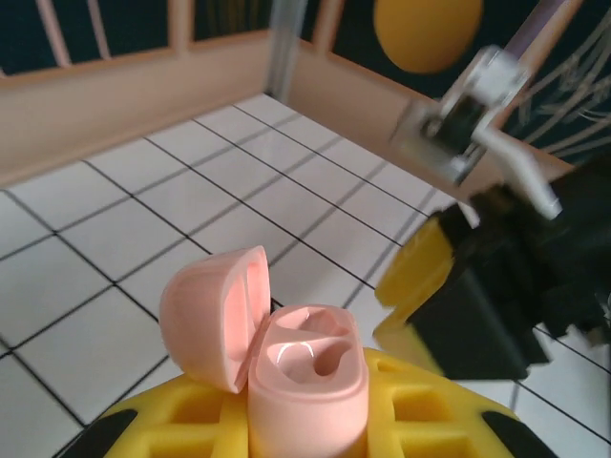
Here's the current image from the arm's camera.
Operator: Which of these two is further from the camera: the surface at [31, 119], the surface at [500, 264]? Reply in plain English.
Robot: The surface at [31, 119] is further away.
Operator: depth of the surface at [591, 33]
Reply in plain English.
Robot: The surface at [591, 33] sits about 52.0 centimeters away.
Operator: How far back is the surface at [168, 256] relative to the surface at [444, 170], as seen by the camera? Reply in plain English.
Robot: My estimate is 25.9 centimeters.
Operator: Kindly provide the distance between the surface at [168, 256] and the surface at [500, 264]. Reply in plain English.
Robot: Roughly 36.1 centimeters.
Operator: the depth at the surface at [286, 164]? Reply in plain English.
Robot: Somewhere near 61.7 centimeters.
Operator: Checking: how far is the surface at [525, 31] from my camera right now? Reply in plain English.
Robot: 14.2 centimeters.
